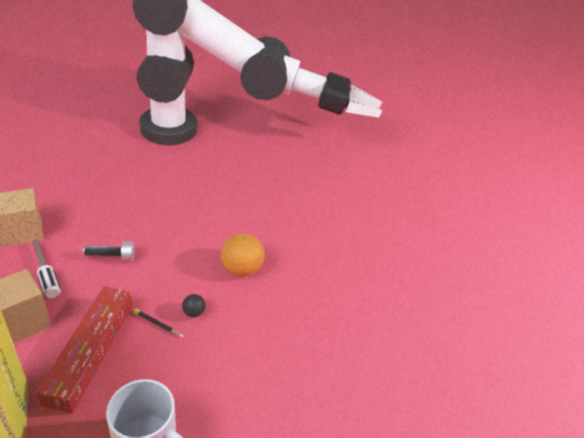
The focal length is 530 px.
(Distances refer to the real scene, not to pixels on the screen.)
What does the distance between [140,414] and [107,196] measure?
20.47 inches

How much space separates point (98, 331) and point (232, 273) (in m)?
0.251

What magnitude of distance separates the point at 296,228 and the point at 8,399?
613mm

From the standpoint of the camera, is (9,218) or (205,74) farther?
(205,74)

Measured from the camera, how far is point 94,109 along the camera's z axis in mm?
1380

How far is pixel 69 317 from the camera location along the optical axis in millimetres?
881

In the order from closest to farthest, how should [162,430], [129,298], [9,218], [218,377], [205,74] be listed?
1. [162,430]
2. [218,377]
3. [129,298]
4. [9,218]
5. [205,74]

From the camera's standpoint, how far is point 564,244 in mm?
1173

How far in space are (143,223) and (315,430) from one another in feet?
1.761

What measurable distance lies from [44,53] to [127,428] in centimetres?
125.8

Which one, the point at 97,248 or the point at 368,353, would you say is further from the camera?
the point at 97,248

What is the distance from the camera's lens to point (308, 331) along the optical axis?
91.3 cm

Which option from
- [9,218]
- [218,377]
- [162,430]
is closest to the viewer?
[162,430]

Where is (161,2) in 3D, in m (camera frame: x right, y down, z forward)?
(-0.265, -0.439, 1.079)

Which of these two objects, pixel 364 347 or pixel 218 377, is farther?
pixel 364 347

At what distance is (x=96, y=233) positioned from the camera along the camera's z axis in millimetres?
1036

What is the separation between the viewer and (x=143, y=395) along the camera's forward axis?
2.386 feet

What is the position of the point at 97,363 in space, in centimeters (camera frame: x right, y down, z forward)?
(-29.5, 21.9, 80.7)

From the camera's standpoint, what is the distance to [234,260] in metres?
0.945

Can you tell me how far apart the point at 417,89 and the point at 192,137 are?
0.764m

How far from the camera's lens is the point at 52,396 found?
73.4 cm

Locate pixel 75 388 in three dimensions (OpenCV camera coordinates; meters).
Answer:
(-0.304, 0.237, 0.746)

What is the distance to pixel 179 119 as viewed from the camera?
1290 mm
